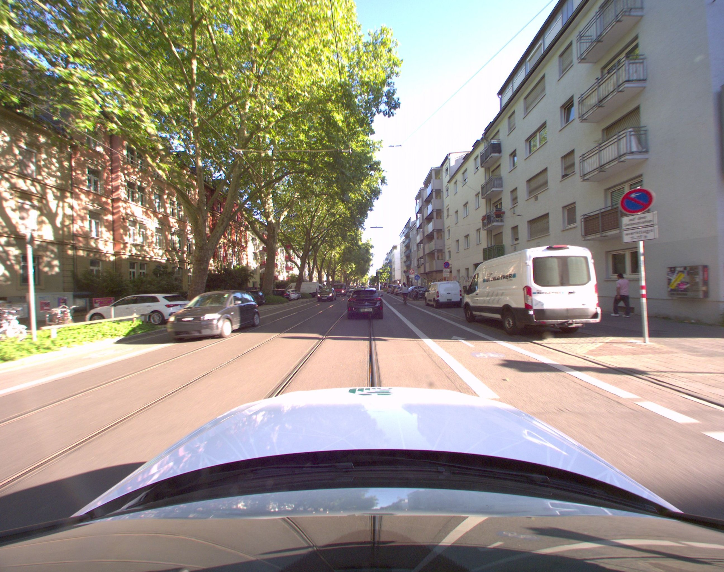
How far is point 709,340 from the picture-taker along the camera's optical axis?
650 cm

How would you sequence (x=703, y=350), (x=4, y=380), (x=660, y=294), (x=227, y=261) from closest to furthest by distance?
(x=4, y=380) → (x=703, y=350) → (x=660, y=294) → (x=227, y=261)

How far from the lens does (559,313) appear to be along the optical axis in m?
7.25

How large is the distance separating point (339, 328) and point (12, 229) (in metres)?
22.0

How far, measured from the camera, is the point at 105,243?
22.1 meters

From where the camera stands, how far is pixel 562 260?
7346 mm

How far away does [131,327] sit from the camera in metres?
9.91

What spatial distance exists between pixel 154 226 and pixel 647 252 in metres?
35.7

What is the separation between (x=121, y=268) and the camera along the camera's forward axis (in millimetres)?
22850

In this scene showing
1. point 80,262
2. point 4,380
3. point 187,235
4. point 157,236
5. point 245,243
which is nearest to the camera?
point 4,380

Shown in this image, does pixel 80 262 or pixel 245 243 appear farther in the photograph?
pixel 245 243

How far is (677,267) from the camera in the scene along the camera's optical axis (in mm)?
9094

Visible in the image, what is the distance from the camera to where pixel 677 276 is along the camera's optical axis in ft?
29.8

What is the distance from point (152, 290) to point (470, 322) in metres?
24.4

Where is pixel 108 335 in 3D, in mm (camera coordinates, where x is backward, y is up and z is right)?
(-8865, -1640, -8459)

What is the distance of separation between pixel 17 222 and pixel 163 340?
17566 millimetres

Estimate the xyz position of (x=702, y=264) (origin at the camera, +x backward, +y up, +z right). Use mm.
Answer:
(-8663, 642, 10725)

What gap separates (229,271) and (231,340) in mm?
30196

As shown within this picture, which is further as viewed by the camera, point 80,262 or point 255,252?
point 255,252

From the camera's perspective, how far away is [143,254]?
2495cm

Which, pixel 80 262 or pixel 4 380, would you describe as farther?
pixel 80 262

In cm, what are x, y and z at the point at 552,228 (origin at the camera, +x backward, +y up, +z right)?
(-1563, 320, 1068)

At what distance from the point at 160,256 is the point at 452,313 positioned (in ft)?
93.4
